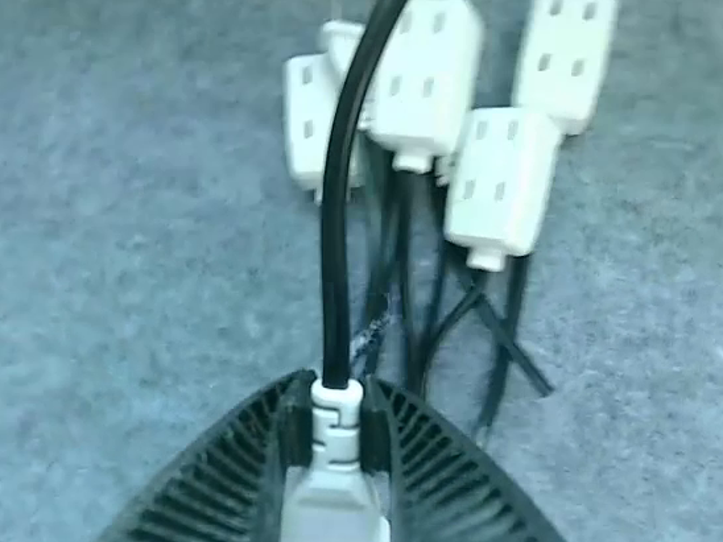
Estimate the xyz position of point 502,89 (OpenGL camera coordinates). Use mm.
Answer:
(56, 72, -236)

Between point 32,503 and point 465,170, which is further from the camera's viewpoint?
point 32,503

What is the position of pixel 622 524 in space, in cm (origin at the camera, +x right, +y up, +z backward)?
(8.7, -8.5, -19.6)

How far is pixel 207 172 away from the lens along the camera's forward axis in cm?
24.9

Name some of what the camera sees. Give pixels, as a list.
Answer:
- black cord (341, 203)

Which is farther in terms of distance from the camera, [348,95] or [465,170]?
[465,170]

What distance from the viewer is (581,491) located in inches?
7.88

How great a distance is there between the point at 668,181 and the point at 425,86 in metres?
0.098

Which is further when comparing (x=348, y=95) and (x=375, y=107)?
(x=375, y=107)

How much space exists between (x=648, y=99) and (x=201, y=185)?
179 millimetres

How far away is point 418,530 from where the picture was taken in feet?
0.280

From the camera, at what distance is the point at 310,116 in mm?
224

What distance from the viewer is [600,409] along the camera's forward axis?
8.05 inches

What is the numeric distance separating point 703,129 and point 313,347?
0.547ft

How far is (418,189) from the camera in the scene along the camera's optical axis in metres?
0.232

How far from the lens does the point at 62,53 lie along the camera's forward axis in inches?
10.80

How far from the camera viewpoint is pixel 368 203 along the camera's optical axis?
0.235 metres

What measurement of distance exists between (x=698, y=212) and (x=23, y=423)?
10.63 inches
